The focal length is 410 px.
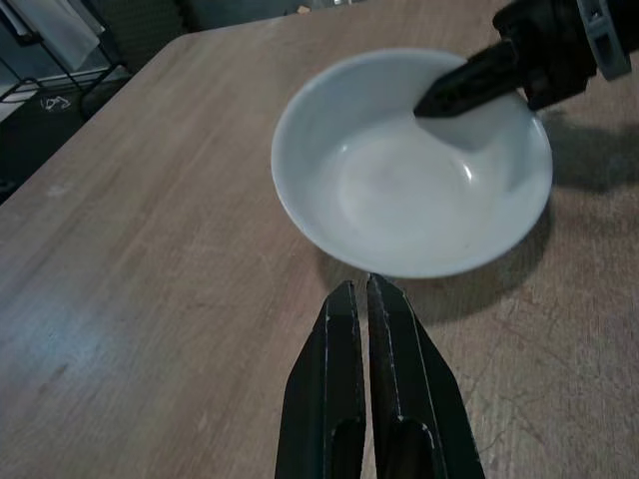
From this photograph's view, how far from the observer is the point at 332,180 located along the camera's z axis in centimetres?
25.4

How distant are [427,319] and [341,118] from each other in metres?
0.14

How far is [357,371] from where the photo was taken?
2.78 inches

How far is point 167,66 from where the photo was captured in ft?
1.80

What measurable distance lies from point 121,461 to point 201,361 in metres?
0.06

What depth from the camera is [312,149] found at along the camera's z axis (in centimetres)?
24.9

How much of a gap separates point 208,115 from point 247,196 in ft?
0.52

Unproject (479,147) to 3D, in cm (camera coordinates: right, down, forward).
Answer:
(9.3, -5.4, 24.2)

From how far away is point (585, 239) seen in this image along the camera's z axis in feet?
0.70

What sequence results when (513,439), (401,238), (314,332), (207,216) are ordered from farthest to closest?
(207,216)
(401,238)
(513,439)
(314,332)

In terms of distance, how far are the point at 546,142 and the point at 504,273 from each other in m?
0.07

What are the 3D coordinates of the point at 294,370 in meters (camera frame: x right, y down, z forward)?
(-0.006, 0.026, 0.080)

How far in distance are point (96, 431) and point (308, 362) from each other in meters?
0.20

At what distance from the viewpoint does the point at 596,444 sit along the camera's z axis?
154 millimetres

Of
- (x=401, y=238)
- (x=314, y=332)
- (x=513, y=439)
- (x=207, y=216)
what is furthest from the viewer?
(x=207, y=216)

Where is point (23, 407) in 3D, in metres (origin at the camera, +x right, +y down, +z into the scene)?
(-0.176, 0.100, 0.238)

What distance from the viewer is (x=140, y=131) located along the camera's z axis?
0.44 meters

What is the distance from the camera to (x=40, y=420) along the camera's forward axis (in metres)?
0.23

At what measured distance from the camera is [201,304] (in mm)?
252

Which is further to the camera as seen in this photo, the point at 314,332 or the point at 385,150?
the point at 385,150

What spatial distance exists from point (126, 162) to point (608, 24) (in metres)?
0.39

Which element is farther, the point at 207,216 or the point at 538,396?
the point at 207,216

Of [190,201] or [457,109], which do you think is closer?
[457,109]
